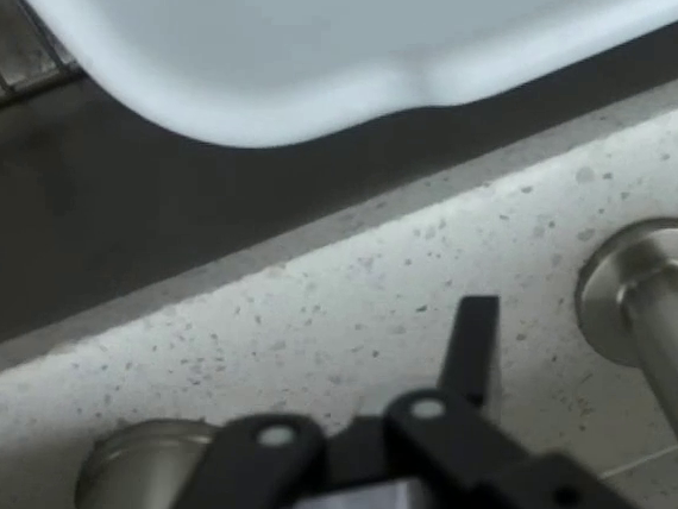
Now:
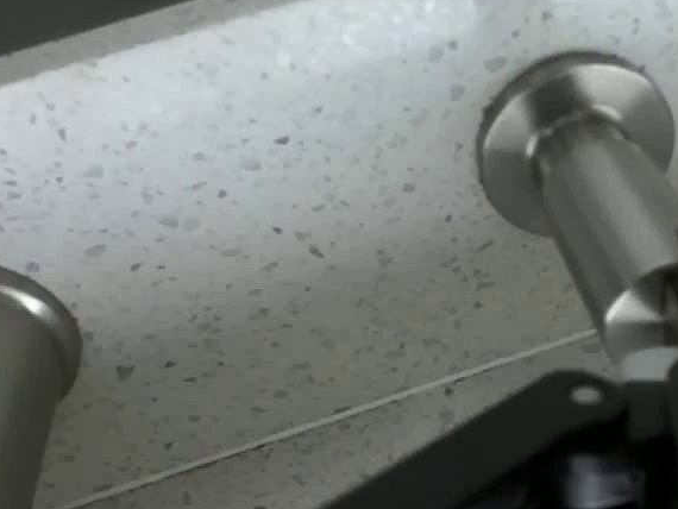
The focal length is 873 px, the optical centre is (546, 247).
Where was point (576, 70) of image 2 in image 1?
[652, 235]
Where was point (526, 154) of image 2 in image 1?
[616, 301]
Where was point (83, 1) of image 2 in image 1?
[267, 214]
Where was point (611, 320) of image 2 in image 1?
out of view
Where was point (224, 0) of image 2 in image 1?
[375, 207]
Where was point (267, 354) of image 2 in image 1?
hidden
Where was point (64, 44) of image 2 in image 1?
[259, 252]
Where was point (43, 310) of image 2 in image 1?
hidden
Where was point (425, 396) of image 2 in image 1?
out of view
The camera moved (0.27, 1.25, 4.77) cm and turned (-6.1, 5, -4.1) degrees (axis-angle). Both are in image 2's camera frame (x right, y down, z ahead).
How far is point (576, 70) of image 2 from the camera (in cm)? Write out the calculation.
Match in image 1: (652, 235)
Lens distortion: small
With the camera's turn undone = (652, 235) rotated by (6.1, -5, 4.1) degrees = (580, 147)
Shift in y = 147 − 70 = 77 px
Pixels from centre = 147 − 247 = -100 px
Depth = (focal length × move down − pixels from centre × move ahead) ÷ shift = (873 × 1.25 − (-100) × 4.77) ÷ 77 = (1091.25 − (-477)) ÷ 77 = 1568.25 ÷ 77 = 20.4 cm
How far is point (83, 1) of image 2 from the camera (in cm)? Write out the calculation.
Match in image 1: (267, 214)
Lens distortion: small
With the camera's turn undone = (267, 214) rotated by (6.1, -5, 4.1) degrees = (183, 94)
Shift in x = 183 − 83 = 100 px
Pixels from centre = 183 − 546 = -363 px
Depth = (focal length × move right − pixels from centre × move ahead) ÷ shift = (873 × 0.27 − (-363) × 4.77) ÷ 100 = (235.71 − (-1731.51)) ÷ 100 = 1967.22 ÷ 100 = 19.7 cm
